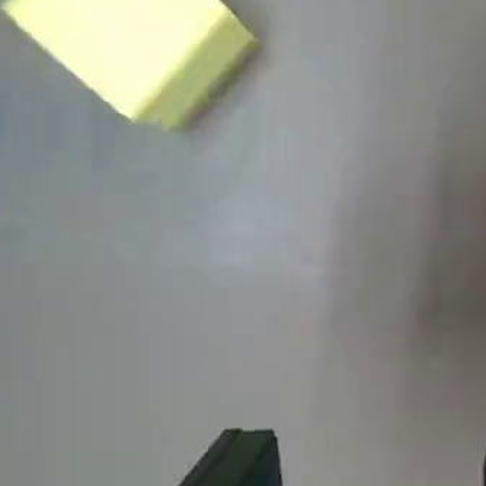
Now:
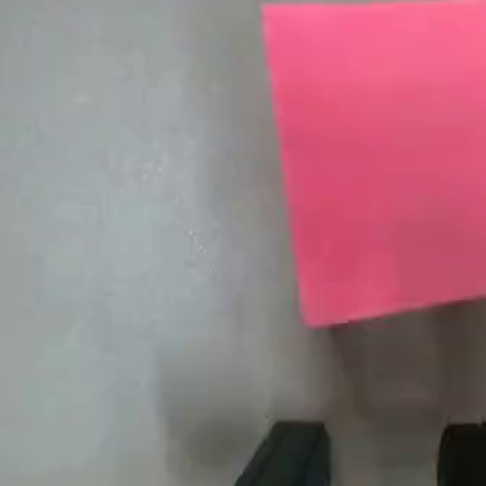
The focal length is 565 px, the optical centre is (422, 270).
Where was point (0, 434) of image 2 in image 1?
[403, 284]
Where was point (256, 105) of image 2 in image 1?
out of view
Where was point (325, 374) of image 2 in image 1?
out of view
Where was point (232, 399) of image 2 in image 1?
out of view
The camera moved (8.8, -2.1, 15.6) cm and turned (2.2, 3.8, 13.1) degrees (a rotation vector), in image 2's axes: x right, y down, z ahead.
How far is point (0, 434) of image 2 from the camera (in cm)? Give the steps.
In image 1: (403, 284)
Lens distortion: too large to triangulate
Estimated depth ~ 15.3 cm
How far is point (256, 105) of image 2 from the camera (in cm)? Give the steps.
In image 1: out of view, so can't triangulate
Estimated depth ~ 15.5 cm
